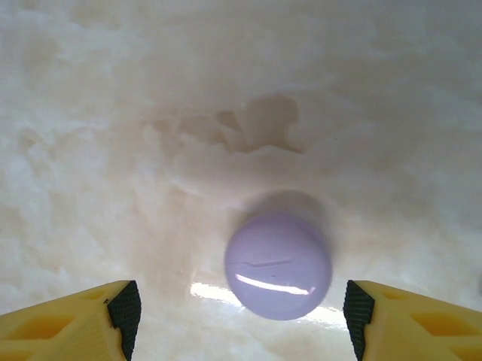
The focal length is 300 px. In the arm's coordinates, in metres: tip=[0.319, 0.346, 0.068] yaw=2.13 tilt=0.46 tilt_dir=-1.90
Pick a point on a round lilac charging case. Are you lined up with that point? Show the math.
Round lilac charging case: at (276, 261)
Spot straight below the gripper: (270, 253)
Offset right in the image ≈ 0.003 m
Offset up in the image ≈ -0.003 m
Image right, in the arm's axes = (cos(yaw), sin(yaw)) = (cos(2.13), sin(2.13)) = (-0.531, 0.848)
Image up, in the arm's axes = (-sin(yaw), cos(yaw)) = (-0.848, -0.531)
Move = offset right × image right + offset up × image up = 0.003 × (-0.531, 0.848) + (-0.003) × (-0.848, -0.531) = (0.001, 0.004) m
New position = tip + move = (0.319, 0.346) + (0.001, 0.004) = (0.320, 0.350) m
Length of the move = √(0.001² + 0.004²) = 0.004 m
Lined up (within 0.02 m)? 0.004 < 0.02, so yes
